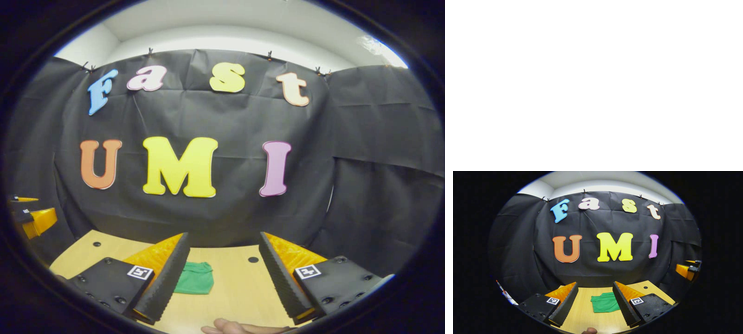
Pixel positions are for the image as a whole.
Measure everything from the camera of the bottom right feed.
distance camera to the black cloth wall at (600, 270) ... 644 millimeters.
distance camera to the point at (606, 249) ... 611 millimeters.
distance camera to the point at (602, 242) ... 603 millimeters.
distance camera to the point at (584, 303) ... 446 millimeters.
